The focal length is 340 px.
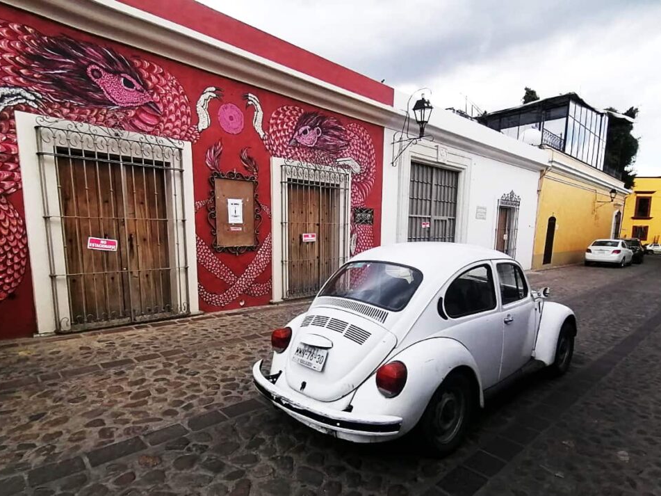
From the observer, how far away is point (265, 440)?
2666 mm

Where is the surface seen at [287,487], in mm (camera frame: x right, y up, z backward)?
(-284, -1565, -2193)

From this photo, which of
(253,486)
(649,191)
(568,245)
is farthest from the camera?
(649,191)

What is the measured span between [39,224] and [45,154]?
37.2 inches

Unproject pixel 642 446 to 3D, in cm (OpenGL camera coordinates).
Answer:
(253, -161, -277)

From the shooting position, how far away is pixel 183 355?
4259 mm

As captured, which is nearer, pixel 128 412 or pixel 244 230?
pixel 128 412

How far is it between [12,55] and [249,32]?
3484 millimetres

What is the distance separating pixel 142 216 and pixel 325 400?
185 inches

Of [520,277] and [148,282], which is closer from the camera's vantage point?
[520,277]

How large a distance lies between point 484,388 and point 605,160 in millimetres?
26813

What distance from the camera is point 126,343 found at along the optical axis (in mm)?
4572

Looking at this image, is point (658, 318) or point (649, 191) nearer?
point (658, 318)

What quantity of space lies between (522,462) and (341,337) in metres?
1.62

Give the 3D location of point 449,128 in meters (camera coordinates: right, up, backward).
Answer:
(3.52, 3.55, -10.04)

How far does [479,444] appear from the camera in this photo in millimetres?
2725

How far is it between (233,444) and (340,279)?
5.43ft

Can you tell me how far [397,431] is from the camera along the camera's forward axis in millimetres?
2168

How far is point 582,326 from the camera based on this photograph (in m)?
6.29

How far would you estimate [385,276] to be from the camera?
300cm

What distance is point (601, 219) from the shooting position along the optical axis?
70.2ft

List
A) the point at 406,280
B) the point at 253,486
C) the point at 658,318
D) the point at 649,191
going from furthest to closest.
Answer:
the point at 649,191
the point at 658,318
the point at 406,280
the point at 253,486

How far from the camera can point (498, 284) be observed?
10.6 feet
